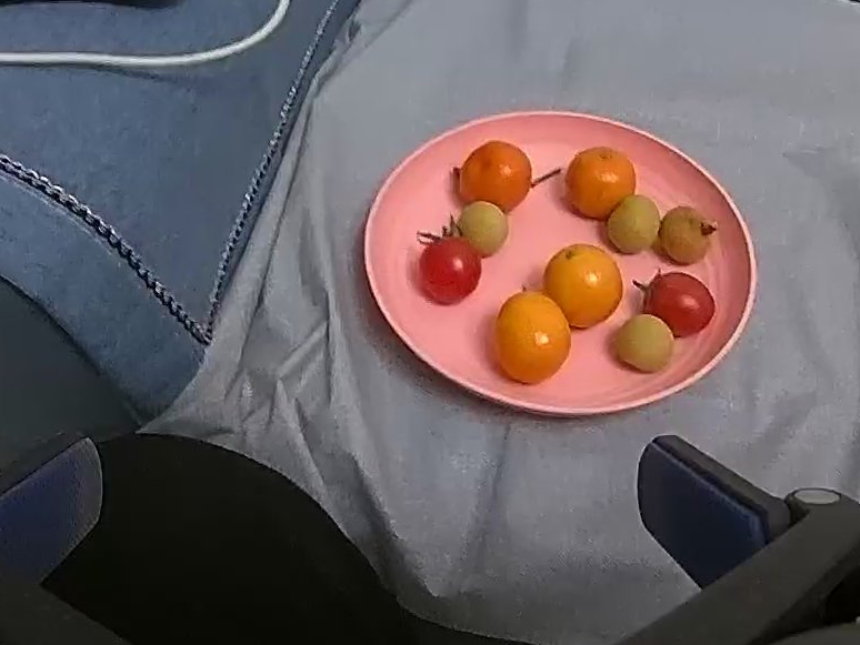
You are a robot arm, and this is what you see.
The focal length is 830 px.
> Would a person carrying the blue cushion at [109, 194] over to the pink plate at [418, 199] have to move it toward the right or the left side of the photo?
right
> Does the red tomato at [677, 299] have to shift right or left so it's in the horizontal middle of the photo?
left
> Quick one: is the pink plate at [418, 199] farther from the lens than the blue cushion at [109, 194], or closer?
farther
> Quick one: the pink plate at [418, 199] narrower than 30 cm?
yes
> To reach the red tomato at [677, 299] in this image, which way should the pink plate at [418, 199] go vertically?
down
